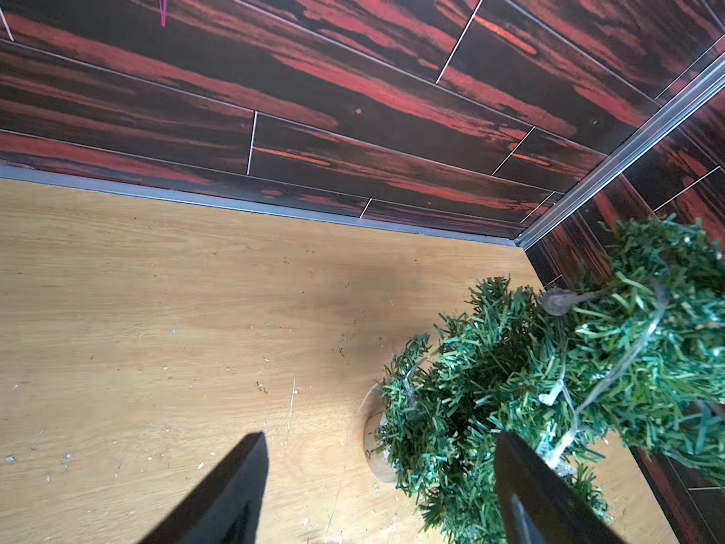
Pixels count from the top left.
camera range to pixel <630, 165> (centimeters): 64.4
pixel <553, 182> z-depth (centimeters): 69.0
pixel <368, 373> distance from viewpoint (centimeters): 45.2
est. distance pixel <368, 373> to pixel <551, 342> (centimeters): 30.7
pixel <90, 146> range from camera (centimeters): 40.2
